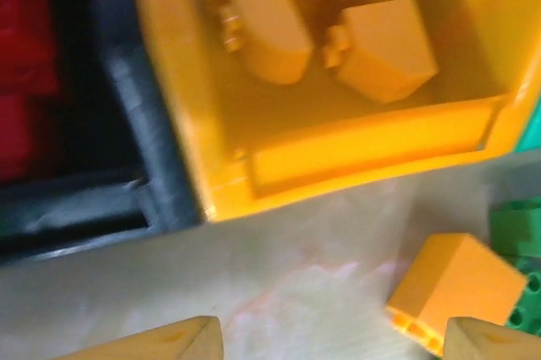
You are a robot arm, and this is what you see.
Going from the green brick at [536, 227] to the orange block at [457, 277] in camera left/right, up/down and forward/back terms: 35 mm to the left, 18 mm down and 10 mm back.
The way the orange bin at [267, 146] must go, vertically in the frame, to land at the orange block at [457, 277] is down.
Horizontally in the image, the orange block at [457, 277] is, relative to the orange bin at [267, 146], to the right.
